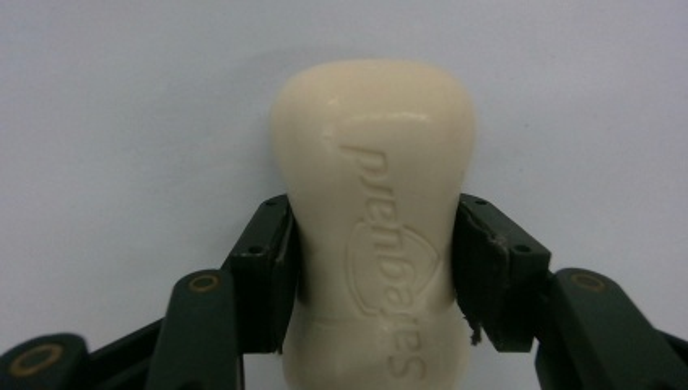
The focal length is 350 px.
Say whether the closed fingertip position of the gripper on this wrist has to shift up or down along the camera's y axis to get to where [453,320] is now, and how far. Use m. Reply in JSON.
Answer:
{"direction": "down", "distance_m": 0.024}

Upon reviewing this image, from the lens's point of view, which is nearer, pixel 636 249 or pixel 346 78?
pixel 346 78

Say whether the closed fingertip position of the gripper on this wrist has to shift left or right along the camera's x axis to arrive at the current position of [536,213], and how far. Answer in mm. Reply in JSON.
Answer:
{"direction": "right", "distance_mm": 54}

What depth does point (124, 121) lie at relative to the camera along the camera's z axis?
99 millimetres

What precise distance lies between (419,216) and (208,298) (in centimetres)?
4.7

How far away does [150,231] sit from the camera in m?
0.105

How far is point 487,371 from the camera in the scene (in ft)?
0.379

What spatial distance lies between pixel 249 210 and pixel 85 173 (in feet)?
0.162

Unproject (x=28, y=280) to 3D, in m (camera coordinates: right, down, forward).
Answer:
(-0.094, 0.025, 0.104)

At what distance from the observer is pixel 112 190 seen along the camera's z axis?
102 millimetres

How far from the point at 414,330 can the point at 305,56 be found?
0.258ft

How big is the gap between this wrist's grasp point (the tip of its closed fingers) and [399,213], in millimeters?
34

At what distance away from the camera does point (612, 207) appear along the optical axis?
0.118 meters

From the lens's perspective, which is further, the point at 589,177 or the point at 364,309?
the point at 589,177

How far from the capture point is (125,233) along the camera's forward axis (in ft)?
0.342

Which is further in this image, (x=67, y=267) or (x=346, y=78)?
(x=67, y=267)

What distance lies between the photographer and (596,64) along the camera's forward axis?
0.108 m

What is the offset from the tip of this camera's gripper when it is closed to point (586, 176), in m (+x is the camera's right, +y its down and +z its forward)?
(0.070, -0.014, 0.001)

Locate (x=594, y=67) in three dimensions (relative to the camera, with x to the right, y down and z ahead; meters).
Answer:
(0.078, -0.040, 0.109)

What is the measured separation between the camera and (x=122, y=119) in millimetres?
99

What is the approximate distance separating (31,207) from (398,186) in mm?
104

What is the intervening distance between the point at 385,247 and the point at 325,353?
3.0 cm

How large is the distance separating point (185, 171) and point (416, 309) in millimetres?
75

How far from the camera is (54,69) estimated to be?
9.5 centimetres

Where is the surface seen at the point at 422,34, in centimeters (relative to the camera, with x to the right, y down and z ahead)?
(2.3, -4.7, 10.2)
